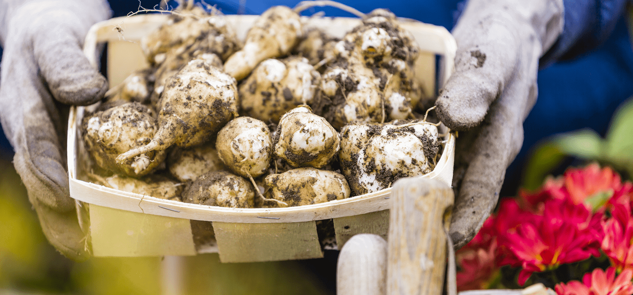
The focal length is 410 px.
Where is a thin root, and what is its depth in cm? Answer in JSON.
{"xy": [417, 124], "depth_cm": 31.2}
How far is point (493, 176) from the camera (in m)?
0.329
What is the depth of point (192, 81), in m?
0.316
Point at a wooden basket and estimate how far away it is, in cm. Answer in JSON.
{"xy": [229, 226], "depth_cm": 27.6}
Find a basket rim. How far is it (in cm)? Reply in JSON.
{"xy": [231, 213], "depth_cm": 26.5}
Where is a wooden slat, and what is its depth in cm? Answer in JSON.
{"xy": [266, 241], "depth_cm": 28.7}
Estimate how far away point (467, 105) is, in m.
0.301
